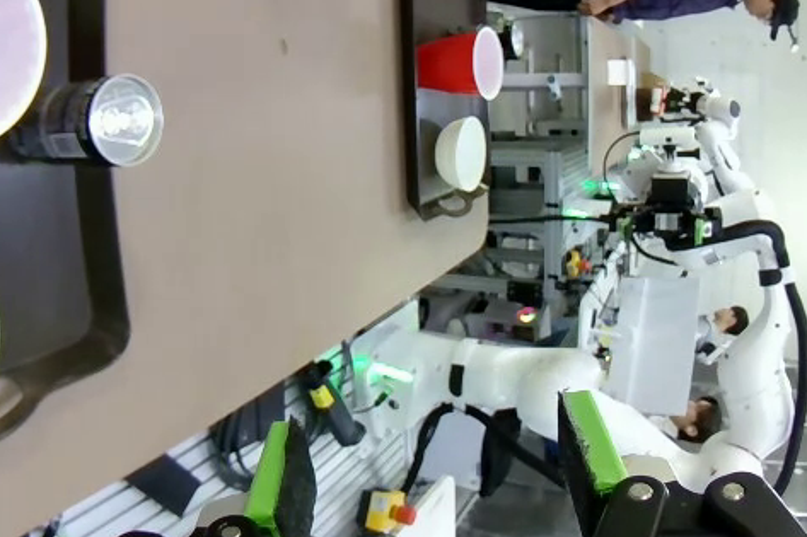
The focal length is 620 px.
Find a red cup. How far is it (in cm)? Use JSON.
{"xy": [463, 63], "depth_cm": 94.1}
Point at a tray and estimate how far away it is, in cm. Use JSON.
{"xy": [34, 225], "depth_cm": 41.6}
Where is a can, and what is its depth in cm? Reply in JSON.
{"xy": [98, 115], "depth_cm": 35.9}
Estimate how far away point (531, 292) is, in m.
3.54
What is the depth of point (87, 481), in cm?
46.8
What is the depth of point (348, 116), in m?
0.84
